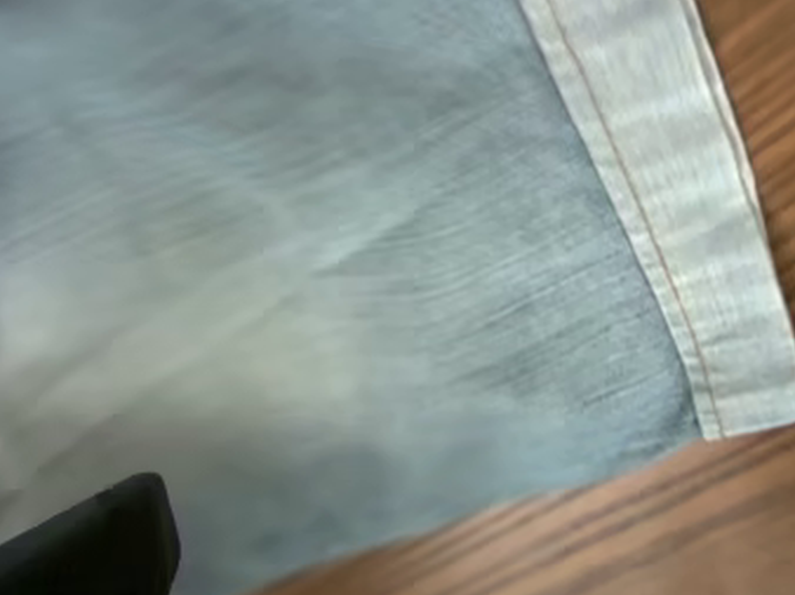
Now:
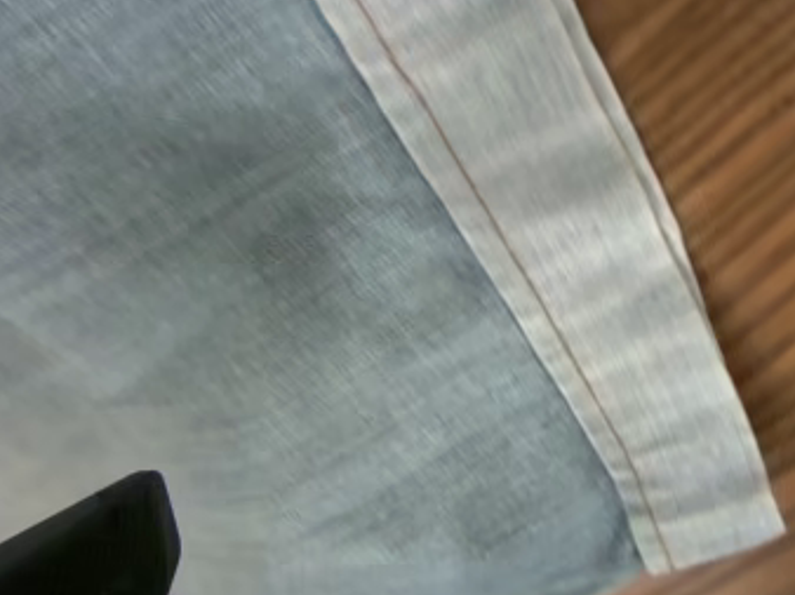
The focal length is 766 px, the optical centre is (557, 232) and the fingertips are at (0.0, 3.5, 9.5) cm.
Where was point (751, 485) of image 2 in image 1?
[788, 375]
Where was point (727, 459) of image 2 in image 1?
[772, 354]
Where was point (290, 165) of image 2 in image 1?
[485, 108]
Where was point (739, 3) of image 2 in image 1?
out of view
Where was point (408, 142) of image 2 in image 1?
[567, 98]
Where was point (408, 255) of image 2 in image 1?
[556, 179]
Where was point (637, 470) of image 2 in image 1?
[703, 357]
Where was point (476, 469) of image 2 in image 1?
[584, 344]
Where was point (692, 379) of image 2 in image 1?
[752, 291]
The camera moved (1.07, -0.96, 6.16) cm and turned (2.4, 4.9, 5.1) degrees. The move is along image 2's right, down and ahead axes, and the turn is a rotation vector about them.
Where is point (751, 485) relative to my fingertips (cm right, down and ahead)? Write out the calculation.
In image 1: (788, 375)
Lens distortion: small
With the camera's turn undone = (788, 375) rotated by (-2.4, -4.9, -5.1) degrees = (733, 387)
Disparity in y = 387 - 485 = -98 px
Pixels from centre = 387 - 232 = 155 px
Depth = (focal length × move down - pixels from centre × move ahead) / disparity = (766 × (-0.96) - 155 × 6.16) / (-98) = (-735.36 - 954.8) / (-98) = -1690.16 / (-98) = 17.2 cm
Right of the camera = (x - centre x) × depth / focal length = (751 - 557) × 17.2 / 766 = 4.4 cm
Down from the camera = (y - centre y) × depth / focal length = (485 - 232) × 17.2 / 766 = 5.7 cm
Offset = (right, down, depth) - fingertips = (4.4, 5.7, 17.2) - (0.0, 3.5, 9.5) = (4.4, 2.2, 7.7) cm
Is that point where the fingertips would close? no
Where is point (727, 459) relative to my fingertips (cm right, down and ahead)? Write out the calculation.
In image 1: (772, 354)
Lens distortion: small
With the camera's turn undone = (772, 354) rotated by (-2.4, -4.9, -5.1) degrees = (715, 368)
Disparity in y = 368 - 459 = -91 px
Pixels from centre = 368 - 232 = 136 px
Depth = (focal length × move down - pixels from centre × move ahead) / disparity = (766 × (-0.96) - 136 × 6.16) / (-91) = (-735.36 - 837.76) / (-91) = -1573.12 / (-91) = 17.3 cm
Right of the camera = (x - centre x) × depth / focal length = (727 - 557) × 17.3 / 766 = 3.8 cm
Down from the camera = (y - centre y) × depth / focal length = (459 - 232) × 17.3 / 766 = 5.1 cm
Offset = (right, down, depth) - fingertips = (3.8, 5.1, 17.3) - (0.0, 3.5, 9.5) = (3.8, 1.6, 7.8) cm
Is that point where the fingertips would close? no
